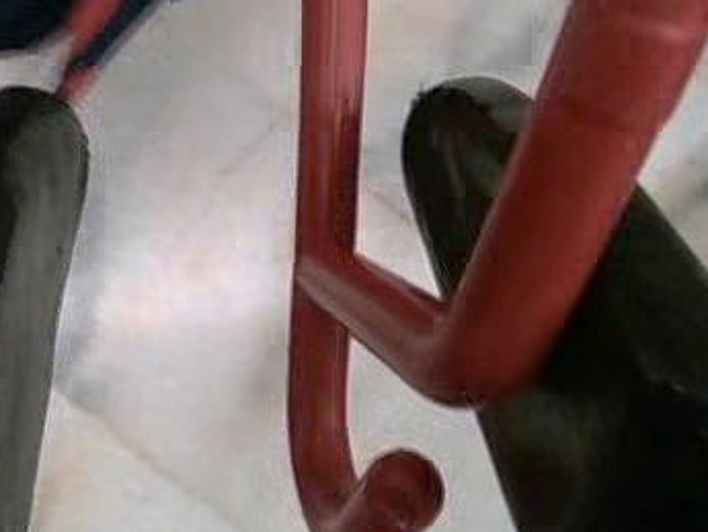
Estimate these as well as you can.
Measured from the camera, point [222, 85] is 70.4 cm away.
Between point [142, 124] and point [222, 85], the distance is 7.7 cm.
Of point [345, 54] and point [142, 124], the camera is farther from point [142, 124].
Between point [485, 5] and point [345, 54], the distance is 71.3 cm.
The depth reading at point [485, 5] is 76.9 cm.
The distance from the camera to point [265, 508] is 75.4 cm.
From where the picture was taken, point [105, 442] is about 70.9 cm away.
